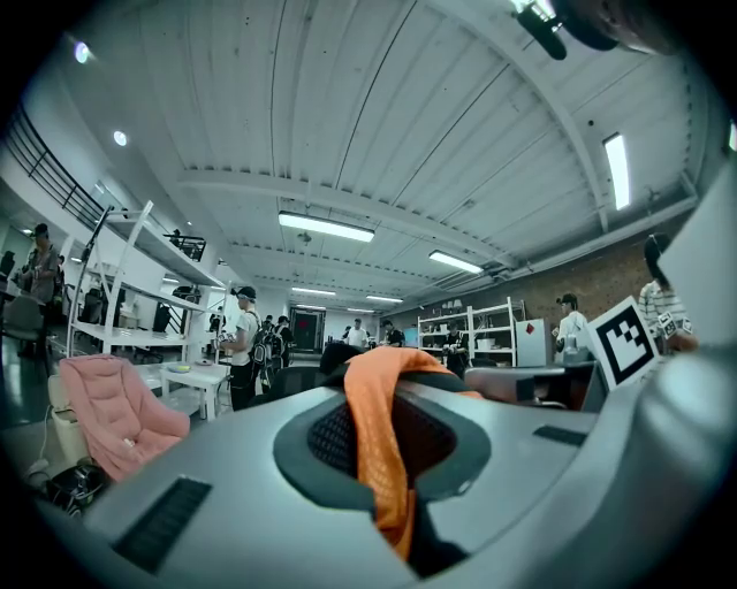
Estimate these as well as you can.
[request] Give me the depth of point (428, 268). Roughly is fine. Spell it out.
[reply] four hundred centimetres
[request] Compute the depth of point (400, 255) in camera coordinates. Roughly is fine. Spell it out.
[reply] three hundred fifty centimetres
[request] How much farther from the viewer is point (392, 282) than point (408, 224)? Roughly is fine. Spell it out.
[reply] two hundred thirty-nine centimetres
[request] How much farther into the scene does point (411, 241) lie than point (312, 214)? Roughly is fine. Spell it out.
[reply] sixty centimetres
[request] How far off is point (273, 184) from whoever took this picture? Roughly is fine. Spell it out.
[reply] one hundred sixty-three centimetres
